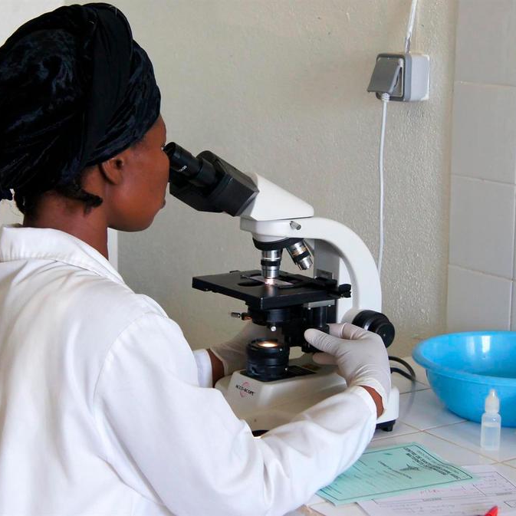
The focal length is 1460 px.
How long is the white dropper bottle seen at column 491, row 423, measured along its longest visible side (feet)?
That's around 0.2 feet.
Planning a pinch grasp on the microscope seen at column 283, row 289: how wide is it (feet)?
Around 0.6 feet across.
teleop here, will the white dropper bottle seen at column 491, row 423 fit between the pads at 0.04 feet open? (yes/no)
No
Measure the microscope seen at column 283, row 289 for me, longest side. In feet, please.
1.3 feet or so.
